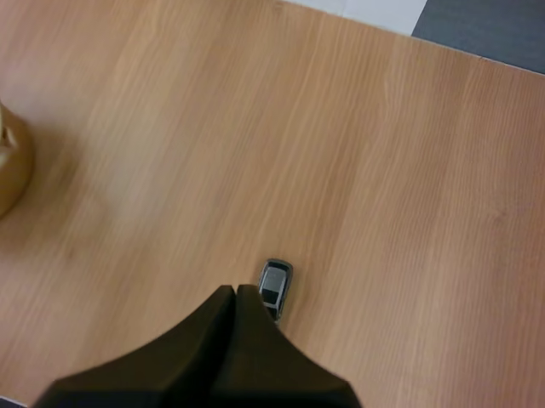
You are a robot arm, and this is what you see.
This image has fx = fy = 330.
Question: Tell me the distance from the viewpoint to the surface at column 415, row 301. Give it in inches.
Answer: 11.5 in

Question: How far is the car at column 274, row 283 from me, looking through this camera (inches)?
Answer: 10.8 in

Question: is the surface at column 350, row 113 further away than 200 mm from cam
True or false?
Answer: true

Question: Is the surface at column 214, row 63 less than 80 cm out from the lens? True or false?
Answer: true

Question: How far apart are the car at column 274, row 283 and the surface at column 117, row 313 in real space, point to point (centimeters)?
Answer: 14.1 cm

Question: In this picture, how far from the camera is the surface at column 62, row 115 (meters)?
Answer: 0.319 m

